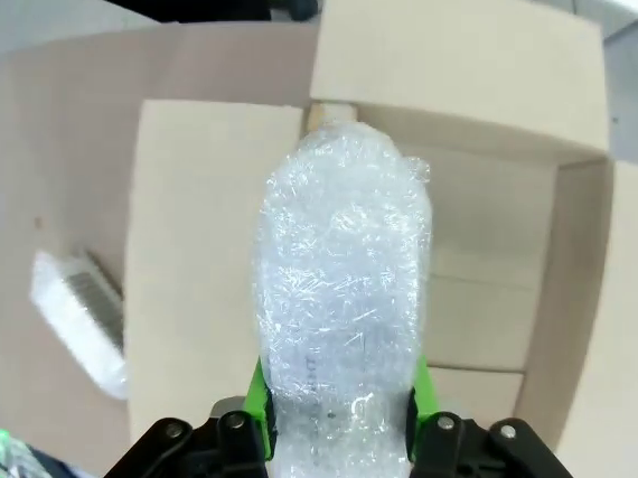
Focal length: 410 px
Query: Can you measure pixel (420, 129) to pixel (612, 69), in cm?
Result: The distance is about 129.5 cm.
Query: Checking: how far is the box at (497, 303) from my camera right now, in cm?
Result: Around 38.0 cm.
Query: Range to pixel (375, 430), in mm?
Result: 126 mm.
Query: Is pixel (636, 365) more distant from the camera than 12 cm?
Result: Yes.
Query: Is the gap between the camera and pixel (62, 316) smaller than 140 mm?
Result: No.
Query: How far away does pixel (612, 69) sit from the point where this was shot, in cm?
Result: That's 106.1 cm.
